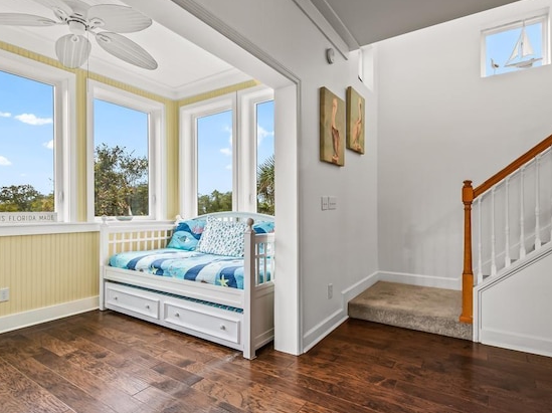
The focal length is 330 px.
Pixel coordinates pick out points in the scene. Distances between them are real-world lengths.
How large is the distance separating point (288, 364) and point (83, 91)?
3.30 meters

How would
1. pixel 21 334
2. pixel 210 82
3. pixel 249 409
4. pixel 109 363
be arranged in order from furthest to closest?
pixel 210 82, pixel 21 334, pixel 109 363, pixel 249 409

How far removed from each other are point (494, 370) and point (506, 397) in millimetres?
335

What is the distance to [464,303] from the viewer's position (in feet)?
9.04

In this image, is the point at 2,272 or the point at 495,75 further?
the point at 495,75

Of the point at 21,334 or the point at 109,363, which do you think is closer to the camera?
the point at 109,363

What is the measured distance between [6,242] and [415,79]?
448 cm

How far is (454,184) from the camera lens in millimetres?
3671

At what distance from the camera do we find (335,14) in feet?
8.65

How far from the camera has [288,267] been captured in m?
2.39

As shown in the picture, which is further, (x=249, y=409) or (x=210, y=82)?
(x=210, y=82)

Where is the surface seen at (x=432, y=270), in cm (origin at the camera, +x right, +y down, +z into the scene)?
(176, 72, 379)

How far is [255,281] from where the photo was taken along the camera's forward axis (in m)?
2.41

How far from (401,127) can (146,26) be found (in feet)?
9.82

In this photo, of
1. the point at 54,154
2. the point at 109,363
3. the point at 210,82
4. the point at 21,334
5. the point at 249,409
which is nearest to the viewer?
the point at 249,409

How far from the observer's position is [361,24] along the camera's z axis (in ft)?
9.23

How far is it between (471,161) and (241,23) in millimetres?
2940

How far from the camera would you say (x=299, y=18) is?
236 cm

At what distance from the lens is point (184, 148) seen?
174 inches

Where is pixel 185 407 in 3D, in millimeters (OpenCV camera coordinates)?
(-481, 1063, 1725)

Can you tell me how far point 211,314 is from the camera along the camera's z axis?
2.56 metres

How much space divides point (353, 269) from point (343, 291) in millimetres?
312

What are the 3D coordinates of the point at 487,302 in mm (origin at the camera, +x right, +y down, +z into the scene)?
(1614, 740, 2608)
